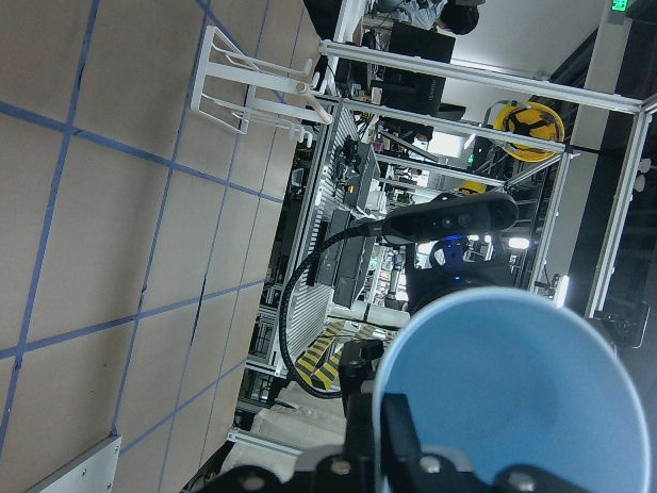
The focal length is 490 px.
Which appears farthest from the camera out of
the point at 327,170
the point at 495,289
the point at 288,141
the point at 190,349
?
the point at 327,170

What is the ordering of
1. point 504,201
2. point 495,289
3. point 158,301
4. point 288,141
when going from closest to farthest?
1. point 495,289
2. point 504,201
3. point 158,301
4. point 288,141

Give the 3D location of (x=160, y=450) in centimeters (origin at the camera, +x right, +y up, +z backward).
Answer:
(-33.7, -41.1, -99.5)

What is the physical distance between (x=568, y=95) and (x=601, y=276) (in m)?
0.511

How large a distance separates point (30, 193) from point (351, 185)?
6.720 ft

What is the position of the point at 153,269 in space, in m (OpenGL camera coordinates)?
(-0.277, -0.037, -0.787)

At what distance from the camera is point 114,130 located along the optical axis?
0.605 meters

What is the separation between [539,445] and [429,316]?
0.225 feet

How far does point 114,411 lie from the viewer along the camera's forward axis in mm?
774

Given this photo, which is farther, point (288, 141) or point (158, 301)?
point (288, 141)

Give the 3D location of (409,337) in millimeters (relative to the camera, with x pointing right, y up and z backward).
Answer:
(28, -32, -173)

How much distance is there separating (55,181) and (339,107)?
1.517 metres

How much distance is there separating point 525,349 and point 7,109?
47.4cm

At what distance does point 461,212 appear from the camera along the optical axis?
0.328 metres

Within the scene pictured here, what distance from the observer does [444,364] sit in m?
0.202

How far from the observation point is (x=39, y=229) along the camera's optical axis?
0.522 meters

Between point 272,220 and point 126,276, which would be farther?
point 272,220

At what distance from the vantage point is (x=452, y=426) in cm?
20.3

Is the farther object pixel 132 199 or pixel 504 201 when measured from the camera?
pixel 132 199

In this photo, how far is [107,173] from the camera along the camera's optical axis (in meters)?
0.611

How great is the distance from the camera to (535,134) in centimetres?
210.9

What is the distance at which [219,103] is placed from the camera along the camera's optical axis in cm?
86.3

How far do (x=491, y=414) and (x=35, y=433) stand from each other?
0.596 meters
